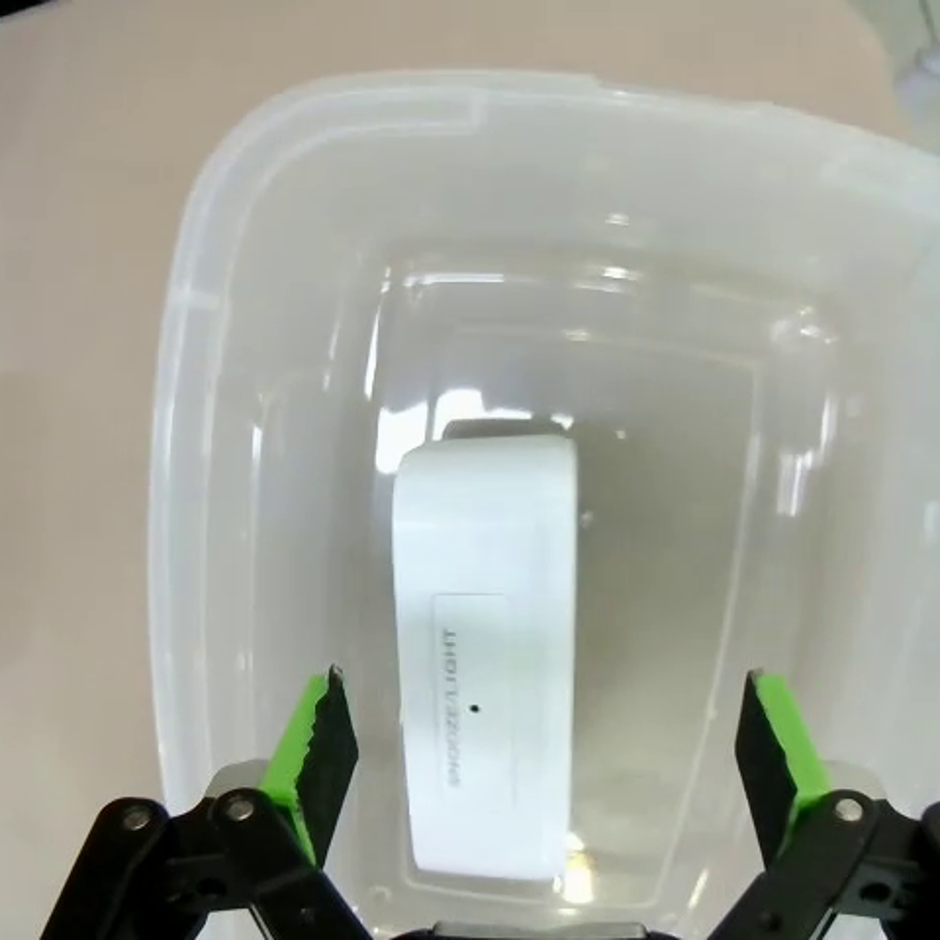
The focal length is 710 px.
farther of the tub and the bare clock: The bare clock.
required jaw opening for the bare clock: 4.6 centimetres.
